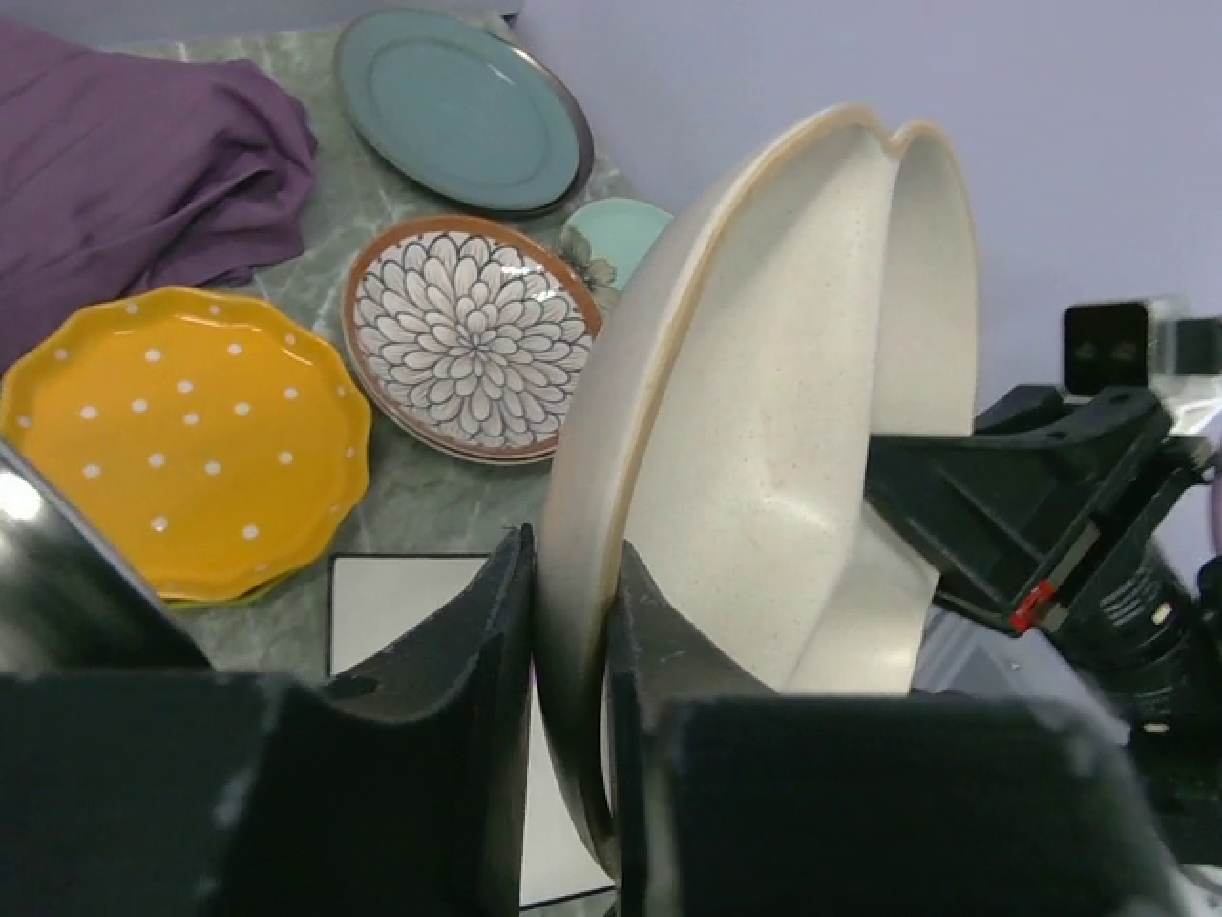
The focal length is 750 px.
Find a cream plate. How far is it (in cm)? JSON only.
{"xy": [764, 440], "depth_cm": 19.2}
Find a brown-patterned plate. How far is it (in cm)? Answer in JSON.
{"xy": [468, 335], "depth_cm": 57.3}
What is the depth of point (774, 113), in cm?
66.0
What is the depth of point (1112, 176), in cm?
51.1
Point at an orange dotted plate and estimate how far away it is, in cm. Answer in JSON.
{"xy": [184, 432], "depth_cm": 44.5}
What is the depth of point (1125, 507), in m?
0.266
